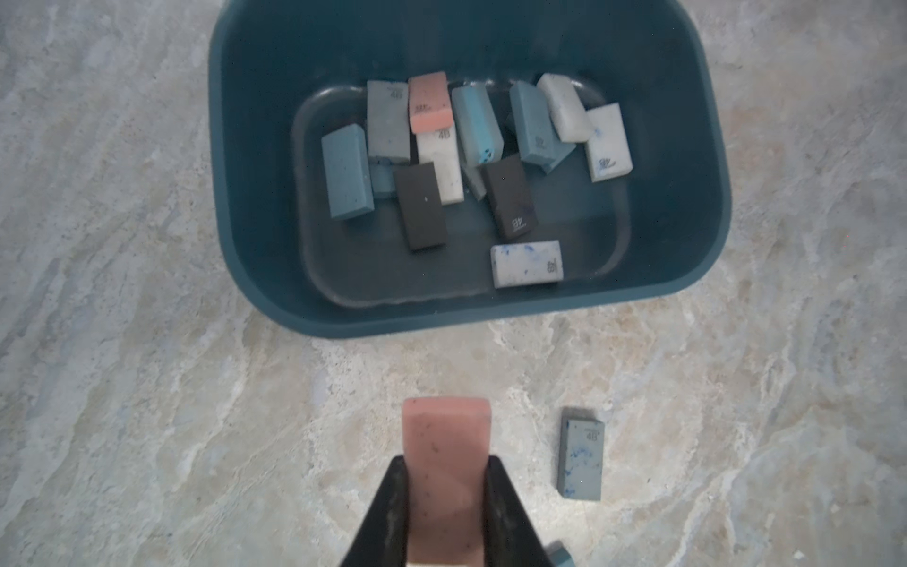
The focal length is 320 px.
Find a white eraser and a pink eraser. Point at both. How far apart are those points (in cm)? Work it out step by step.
White eraser: pixel (524, 264), depth: about 20.0 cm
Pink eraser: pixel (430, 97), depth: about 18.7 cm
Gap in the image plane: about 10.9 cm
Depth gap = 20.0 - 18.7 = 1.3 cm
Straight-line distance = sqrt(gap in the image plane^2 + depth gap^2) = sqrt(10.9^2 + 1.3^2) = 11.0 cm
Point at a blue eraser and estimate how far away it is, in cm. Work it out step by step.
Position in the image: (351, 199)
Opposite edges: (341, 128), (353, 216)
Size in pixels = sqrt((353 - 341)^2 + (216 - 128)^2) = 89 px
Real size: about 4.7 cm
Depth = focal length * real size / size in pixels = 320 * 4.7 / 89 = 16.9 cm
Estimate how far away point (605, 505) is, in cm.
20.6
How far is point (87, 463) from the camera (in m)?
0.173
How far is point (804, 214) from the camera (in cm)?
24.7
